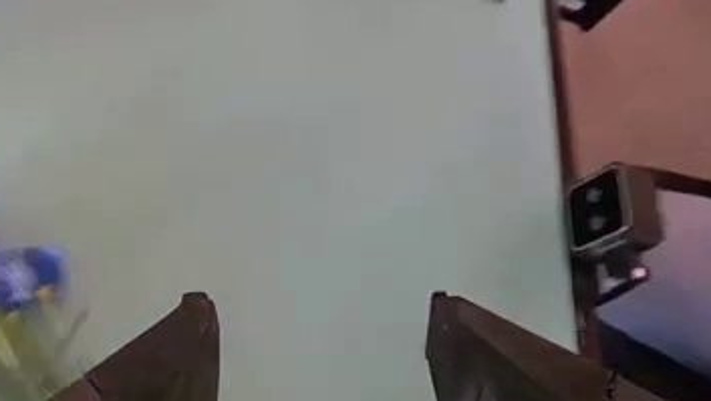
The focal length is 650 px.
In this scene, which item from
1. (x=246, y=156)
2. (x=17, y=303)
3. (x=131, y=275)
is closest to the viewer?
(x=17, y=303)

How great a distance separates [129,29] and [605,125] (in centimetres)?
169.5

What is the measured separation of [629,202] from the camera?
0.384 meters

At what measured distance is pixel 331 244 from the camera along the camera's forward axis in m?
0.351

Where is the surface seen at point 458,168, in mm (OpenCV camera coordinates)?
(61, -20, 411)

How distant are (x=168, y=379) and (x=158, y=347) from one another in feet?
0.034

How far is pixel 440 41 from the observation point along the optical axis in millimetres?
453

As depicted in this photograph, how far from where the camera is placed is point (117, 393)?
0.219ft

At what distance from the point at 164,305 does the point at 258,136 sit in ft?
0.365

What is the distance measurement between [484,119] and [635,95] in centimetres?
169.6

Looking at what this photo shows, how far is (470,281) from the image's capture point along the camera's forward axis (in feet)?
1.242

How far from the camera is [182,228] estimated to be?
31.8 cm

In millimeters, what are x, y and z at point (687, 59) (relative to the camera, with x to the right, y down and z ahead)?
(1006, -432, 2148)

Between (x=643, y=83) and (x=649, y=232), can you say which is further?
(x=643, y=83)

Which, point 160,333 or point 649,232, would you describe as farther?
point 649,232

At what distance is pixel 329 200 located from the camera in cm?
36.2

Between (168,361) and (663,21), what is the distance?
239.3 centimetres

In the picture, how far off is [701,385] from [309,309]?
644mm

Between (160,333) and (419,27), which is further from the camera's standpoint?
(419,27)

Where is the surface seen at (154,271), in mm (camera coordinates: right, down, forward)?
(-97, 34, 303)

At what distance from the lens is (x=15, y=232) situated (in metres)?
0.282

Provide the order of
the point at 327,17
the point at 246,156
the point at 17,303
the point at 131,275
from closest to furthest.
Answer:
the point at 17,303, the point at 131,275, the point at 246,156, the point at 327,17

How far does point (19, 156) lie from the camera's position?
11.70 inches
